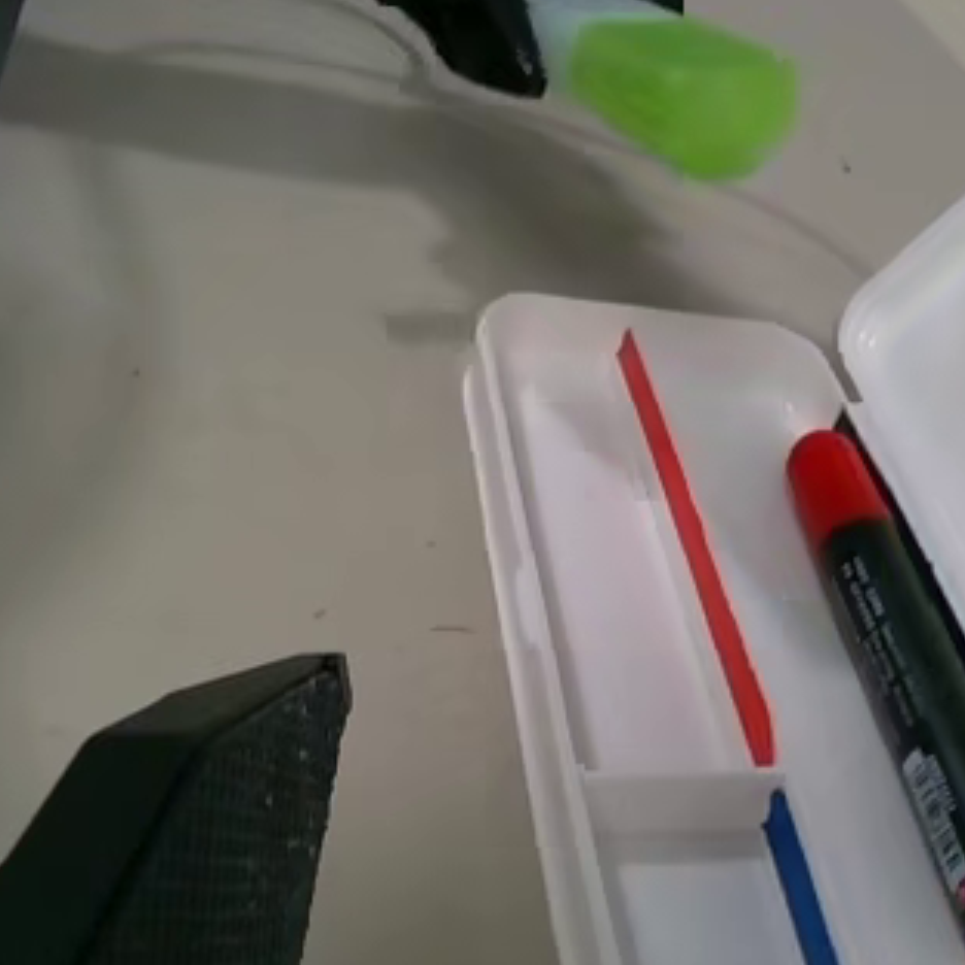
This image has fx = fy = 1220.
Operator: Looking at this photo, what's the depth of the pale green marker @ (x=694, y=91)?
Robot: 22 cm
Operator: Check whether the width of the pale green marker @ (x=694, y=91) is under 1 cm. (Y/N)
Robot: N
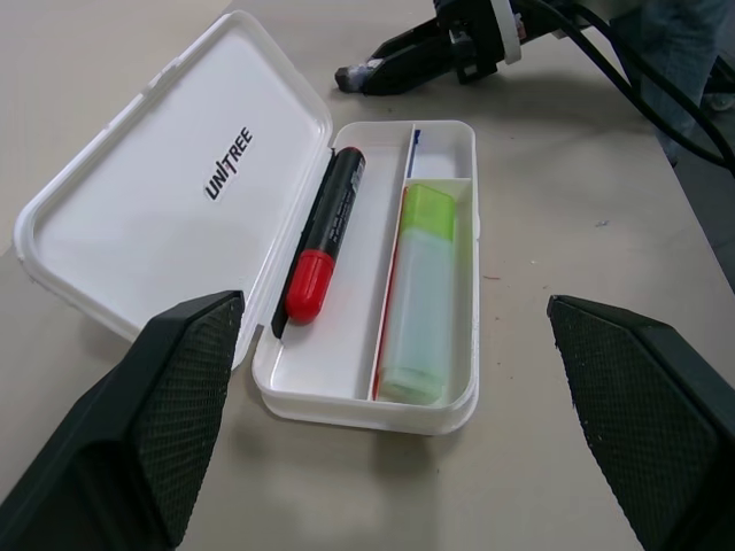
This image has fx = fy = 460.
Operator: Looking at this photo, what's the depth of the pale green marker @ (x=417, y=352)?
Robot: 17 cm
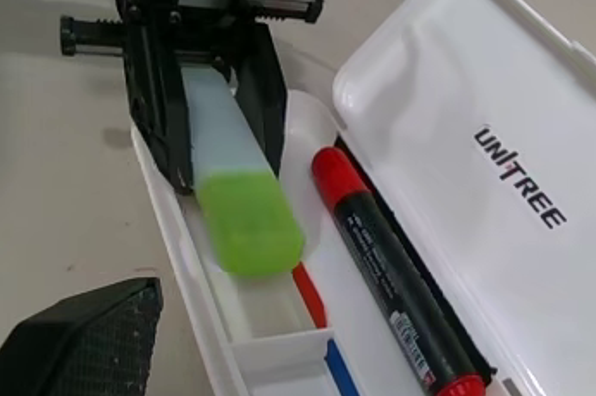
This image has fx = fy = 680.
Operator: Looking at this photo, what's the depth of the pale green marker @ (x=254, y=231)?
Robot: 23 cm
